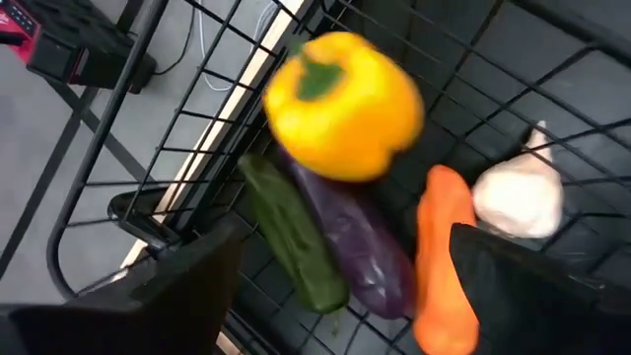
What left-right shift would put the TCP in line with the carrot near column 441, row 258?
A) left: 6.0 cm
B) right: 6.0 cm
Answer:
B)
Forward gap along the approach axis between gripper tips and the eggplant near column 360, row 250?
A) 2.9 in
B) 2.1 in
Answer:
A)
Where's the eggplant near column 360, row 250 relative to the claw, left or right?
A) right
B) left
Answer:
A)
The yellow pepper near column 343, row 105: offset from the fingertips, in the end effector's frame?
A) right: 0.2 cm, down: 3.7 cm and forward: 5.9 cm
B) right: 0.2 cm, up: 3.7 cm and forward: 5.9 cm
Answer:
B)
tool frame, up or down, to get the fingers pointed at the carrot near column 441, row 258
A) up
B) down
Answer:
B)
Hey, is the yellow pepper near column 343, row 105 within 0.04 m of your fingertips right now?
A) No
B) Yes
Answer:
A)
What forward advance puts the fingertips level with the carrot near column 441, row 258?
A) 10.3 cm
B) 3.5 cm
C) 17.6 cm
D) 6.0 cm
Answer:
D)
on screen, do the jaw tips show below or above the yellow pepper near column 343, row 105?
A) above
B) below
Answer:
B)
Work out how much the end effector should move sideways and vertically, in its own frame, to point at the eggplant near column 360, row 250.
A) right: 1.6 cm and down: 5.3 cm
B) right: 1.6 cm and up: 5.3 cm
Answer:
A)
